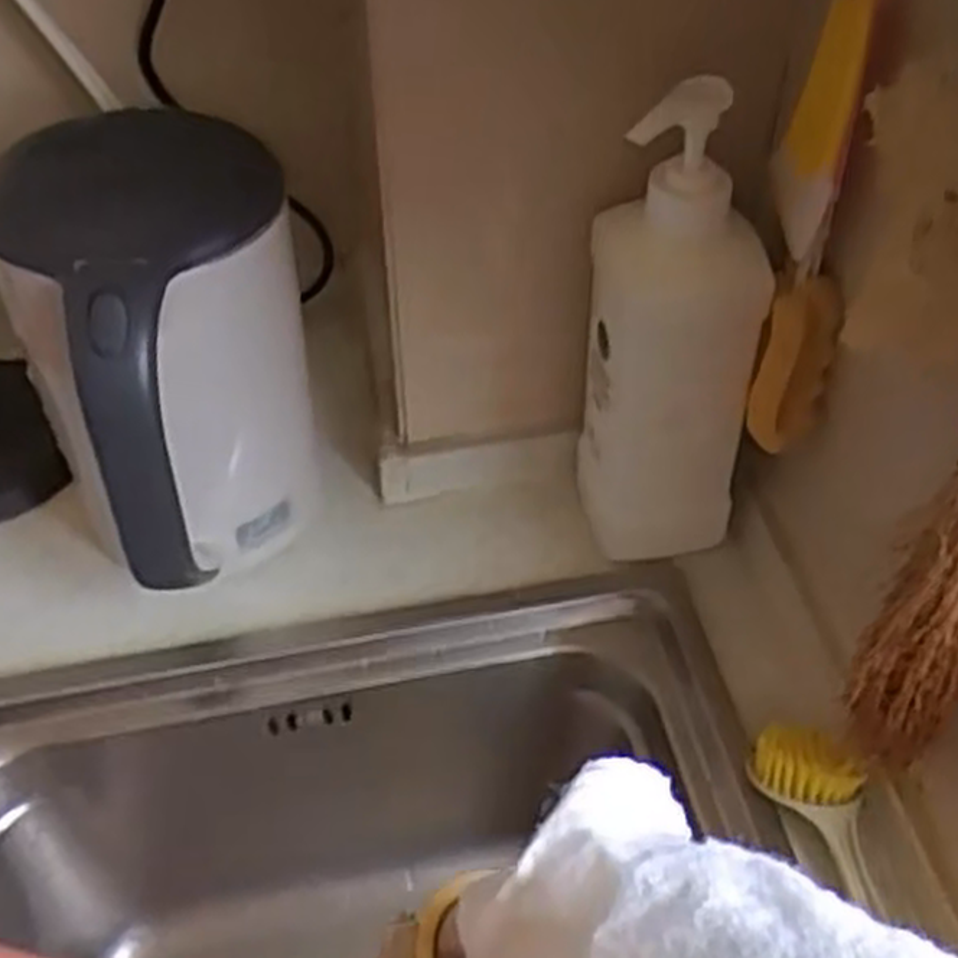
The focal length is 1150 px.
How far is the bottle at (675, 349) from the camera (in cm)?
61.2
